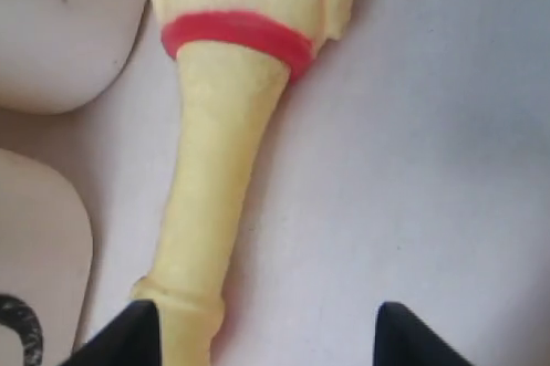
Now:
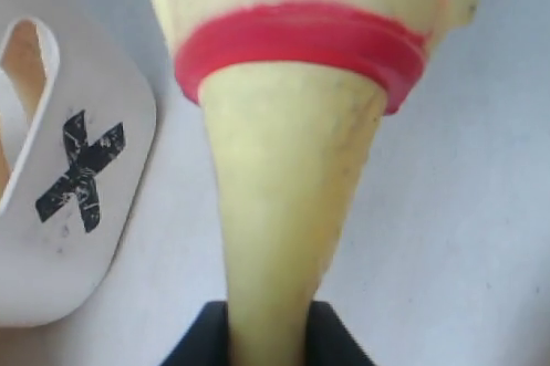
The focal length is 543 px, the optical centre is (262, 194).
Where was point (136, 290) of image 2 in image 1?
[163, 70]
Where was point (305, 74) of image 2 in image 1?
moved
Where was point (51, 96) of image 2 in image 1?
out of view
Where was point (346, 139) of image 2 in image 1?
moved
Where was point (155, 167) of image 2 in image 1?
out of view
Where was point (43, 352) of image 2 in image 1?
[73, 142]
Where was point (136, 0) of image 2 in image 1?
out of view
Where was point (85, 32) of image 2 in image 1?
out of view
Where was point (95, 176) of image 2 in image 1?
out of view
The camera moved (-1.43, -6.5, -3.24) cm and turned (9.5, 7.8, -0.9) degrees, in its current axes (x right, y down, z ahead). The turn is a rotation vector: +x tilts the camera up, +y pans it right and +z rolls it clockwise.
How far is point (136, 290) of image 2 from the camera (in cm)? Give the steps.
Same point in image 1: (163, 70)
Lens distortion: small
Without the rotation = (163, 70) rotated by (-9.5, -7.8, 0.9) degrees = (89, 157)
Disparity in y = 157 - 290 = -133 px
Pixels from centre = 157 - 194 = -37 px
Depth = (focal length × move down - pixels from centre × move ahead) / disparity = (543 × (-6.5) - (-37) × (-3.24)) / (-133) = (-3529.5 - 119.88) / (-133) = -3649.38 / (-133) = 27.4 cm
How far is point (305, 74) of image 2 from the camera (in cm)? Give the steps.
Same point in image 1: it moved, so can't triangulate
Depth ≈ 9.6 cm
